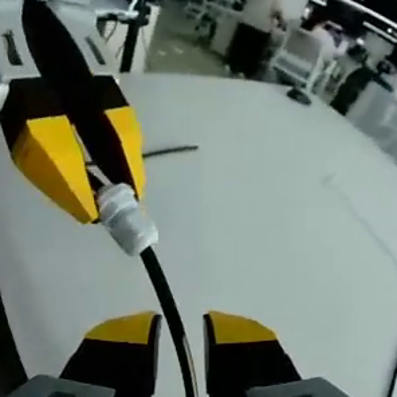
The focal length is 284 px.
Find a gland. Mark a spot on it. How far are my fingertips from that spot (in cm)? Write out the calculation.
Where the fingertips would meet: at (178, 305), depth ≈ 12.5 cm
Gland: at (129, 222), depth ≈ 11.1 cm
Forward = object depth - fingertip depth = 11.1 - 12.5 = -1.4 cm
Right of the fingertips ≈ -2.0 cm
Down from the fingertips ≈ -4.3 cm
Straight-line distance = √(forward² + right² + down²) = √((-1.4)² + (-2.0)² + (-4.3)²) = 4.9 cm
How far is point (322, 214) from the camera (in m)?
0.443
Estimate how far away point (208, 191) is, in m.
0.405
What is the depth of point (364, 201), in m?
0.528
